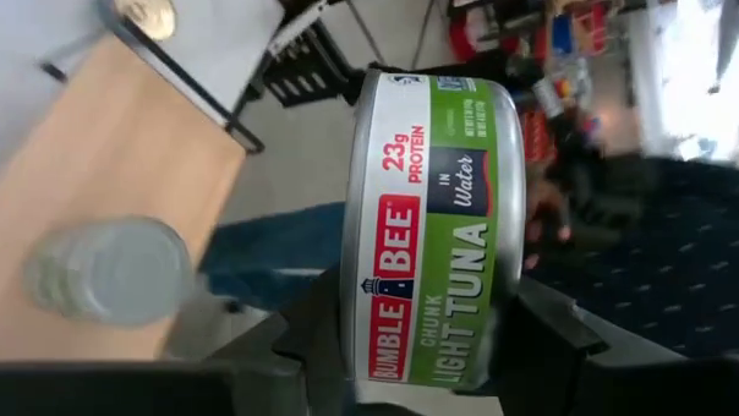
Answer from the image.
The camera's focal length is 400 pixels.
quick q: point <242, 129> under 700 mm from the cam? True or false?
True.
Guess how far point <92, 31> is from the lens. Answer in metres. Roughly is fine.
0.51 m.
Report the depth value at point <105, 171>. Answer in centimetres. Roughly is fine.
38 cm.
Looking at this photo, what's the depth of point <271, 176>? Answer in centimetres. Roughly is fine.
197 cm.
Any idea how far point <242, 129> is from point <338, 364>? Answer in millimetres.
445 mm.
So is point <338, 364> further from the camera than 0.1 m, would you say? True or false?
False.
